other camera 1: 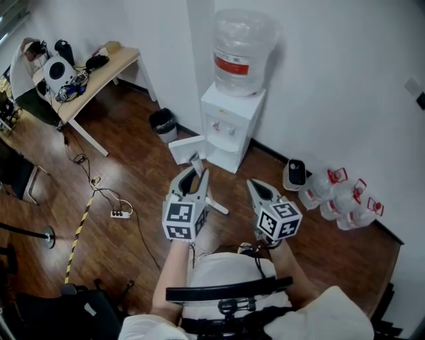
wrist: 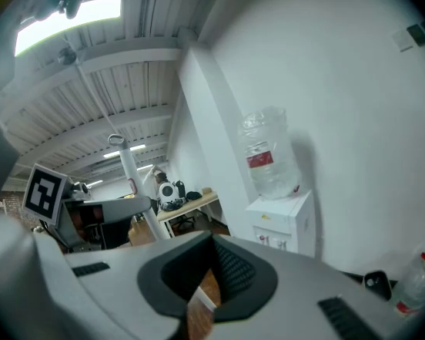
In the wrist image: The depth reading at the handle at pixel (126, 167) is 17 cm.
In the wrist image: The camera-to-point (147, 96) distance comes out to 213 cm.
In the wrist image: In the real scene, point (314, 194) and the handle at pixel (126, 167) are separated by 95 cm, point to point.
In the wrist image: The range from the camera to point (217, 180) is 125 cm.
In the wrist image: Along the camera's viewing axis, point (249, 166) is 60 cm out.
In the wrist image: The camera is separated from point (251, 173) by 59 cm.
